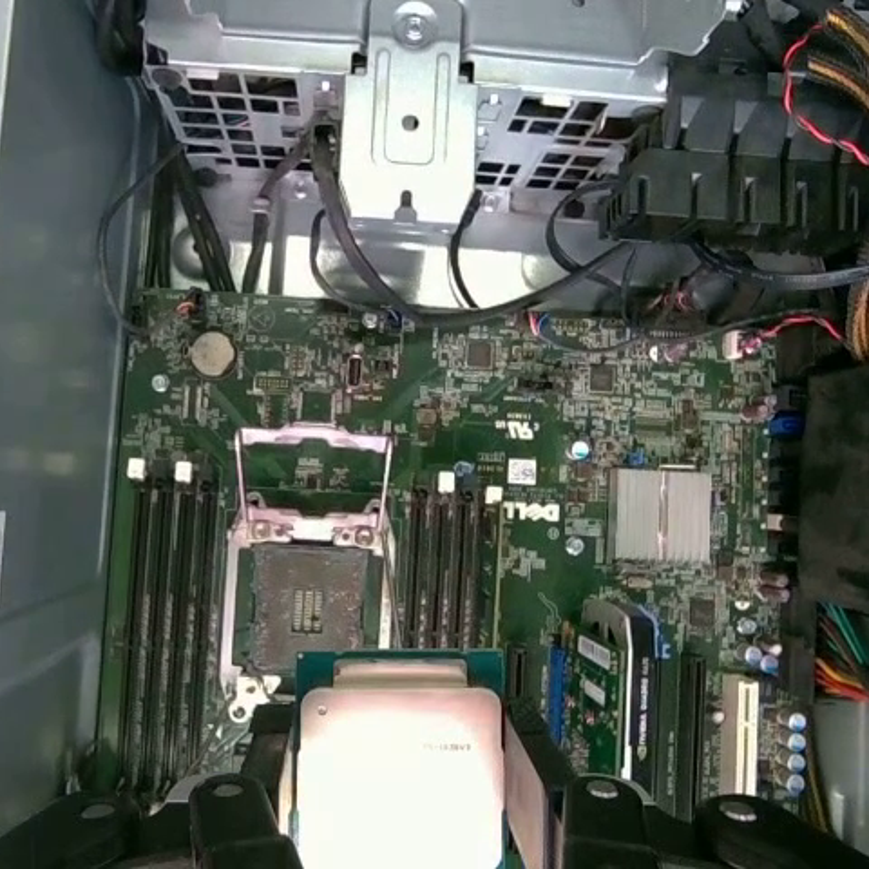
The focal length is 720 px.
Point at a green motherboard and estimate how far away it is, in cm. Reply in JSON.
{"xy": [513, 429], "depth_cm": 33.3}
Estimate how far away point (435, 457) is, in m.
0.331
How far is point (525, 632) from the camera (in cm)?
32.7
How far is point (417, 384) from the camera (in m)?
0.333
